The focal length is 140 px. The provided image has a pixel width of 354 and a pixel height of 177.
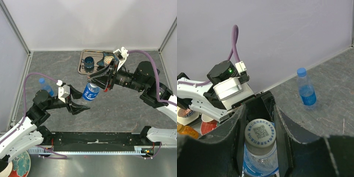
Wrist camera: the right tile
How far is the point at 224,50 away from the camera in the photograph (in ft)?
2.307

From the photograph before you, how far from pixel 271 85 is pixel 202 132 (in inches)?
18.80

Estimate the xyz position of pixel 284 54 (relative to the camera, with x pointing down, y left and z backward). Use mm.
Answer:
(-192, -109, -814)

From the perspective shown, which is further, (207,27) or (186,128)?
(186,128)

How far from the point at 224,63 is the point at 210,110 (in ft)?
0.950

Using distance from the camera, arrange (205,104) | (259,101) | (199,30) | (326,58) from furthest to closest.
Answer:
(326,58), (199,30), (205,104), (259,101)

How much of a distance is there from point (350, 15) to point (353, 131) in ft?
2.045

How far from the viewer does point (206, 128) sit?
771 millimetres

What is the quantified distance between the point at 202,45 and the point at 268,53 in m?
0.330

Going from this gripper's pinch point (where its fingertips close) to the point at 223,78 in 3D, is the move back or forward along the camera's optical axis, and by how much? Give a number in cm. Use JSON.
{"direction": "forward", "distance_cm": 15.5}

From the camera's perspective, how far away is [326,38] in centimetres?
82.6

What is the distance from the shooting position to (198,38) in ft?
2.085

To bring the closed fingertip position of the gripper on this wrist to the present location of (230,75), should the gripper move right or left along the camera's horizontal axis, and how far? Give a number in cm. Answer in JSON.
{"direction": "left", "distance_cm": 7.0}

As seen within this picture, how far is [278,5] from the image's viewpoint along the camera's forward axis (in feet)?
2.133

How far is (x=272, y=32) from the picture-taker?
2.348 feet

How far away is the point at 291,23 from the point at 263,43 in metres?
0.167

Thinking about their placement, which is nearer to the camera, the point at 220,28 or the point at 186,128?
the point at 220,28

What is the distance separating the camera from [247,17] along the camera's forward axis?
64.1 centimetres

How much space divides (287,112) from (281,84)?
0.642 ft

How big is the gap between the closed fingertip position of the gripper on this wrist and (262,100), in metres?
0.110

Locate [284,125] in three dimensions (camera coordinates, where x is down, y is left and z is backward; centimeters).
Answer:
(2.4, -1.2, -9.2)

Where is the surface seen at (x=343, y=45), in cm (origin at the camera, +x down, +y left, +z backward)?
(-26.4, -48.3, -89.5)

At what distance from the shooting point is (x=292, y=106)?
2.311 ft

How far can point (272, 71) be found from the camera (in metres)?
0.860

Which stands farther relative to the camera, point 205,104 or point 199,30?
point 199,30

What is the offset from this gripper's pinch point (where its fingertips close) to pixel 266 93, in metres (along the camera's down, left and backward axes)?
(-0.012, -0.007, -0.121)

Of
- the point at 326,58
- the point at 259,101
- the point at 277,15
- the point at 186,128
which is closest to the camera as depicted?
the point at 259,101
